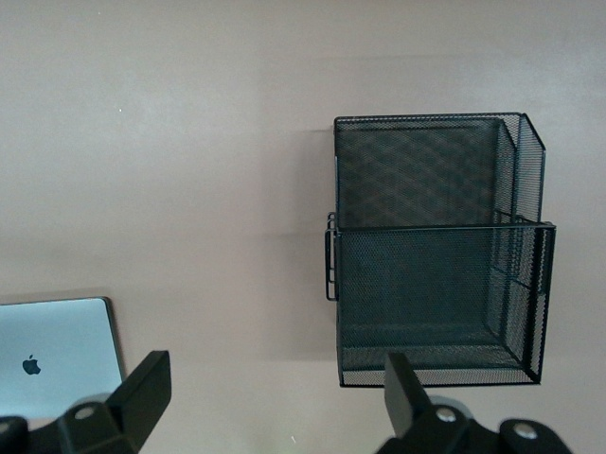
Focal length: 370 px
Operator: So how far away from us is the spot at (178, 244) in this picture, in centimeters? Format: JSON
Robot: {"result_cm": 58.5}
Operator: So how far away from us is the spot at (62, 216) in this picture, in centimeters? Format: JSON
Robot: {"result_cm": 58.2}
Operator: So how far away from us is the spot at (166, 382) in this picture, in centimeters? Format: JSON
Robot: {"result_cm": 14.5}
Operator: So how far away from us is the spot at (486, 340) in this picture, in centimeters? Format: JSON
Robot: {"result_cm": 55.5}
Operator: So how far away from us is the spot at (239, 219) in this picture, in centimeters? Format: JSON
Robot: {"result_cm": 57.4}
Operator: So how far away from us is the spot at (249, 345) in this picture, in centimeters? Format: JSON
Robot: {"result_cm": 61.3}
